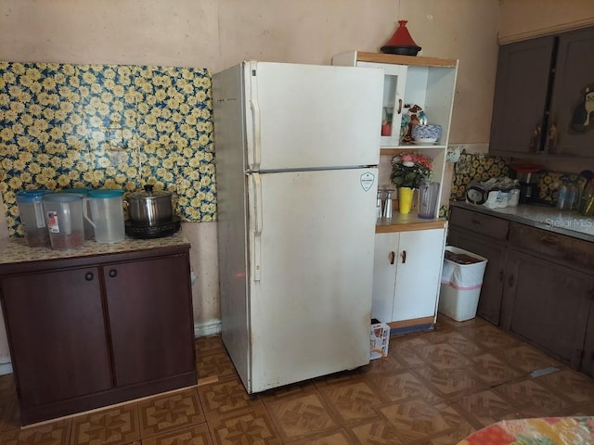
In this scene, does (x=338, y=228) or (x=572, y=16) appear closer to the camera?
(x=338, y=228)

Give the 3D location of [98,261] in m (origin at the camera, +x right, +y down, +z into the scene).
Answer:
(-0.98, 0.19, 2.05)

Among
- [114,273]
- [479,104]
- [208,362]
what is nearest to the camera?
[114,273]

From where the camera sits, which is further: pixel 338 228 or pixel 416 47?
pixel 416 47

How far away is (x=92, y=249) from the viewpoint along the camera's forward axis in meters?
2.09

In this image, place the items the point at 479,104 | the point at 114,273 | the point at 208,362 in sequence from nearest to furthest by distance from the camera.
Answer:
the point at 114,273 < the point at 208,362 < the point at 479,104

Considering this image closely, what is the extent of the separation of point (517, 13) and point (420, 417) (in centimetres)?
295

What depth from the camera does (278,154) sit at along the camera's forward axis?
6.69 feet

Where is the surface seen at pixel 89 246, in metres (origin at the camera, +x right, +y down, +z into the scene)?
(-1.07, 0.12, 2.14)

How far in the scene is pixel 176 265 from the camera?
221 centimetres

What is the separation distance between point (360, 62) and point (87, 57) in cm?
160

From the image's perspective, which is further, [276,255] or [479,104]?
[479,104]

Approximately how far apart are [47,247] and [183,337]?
85 cm

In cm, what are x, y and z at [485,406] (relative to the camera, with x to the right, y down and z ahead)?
(103, 101, 227)

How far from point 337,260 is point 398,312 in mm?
933

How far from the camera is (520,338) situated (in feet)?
9.72

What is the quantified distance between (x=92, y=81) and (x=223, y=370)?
1862 millimetres

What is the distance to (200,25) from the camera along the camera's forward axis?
250 cm

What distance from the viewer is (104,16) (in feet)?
7.55

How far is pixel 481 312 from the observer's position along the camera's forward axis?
10.8 ft

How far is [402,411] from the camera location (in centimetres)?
223

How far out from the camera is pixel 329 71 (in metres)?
2.06

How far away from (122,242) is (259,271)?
749 millimetres
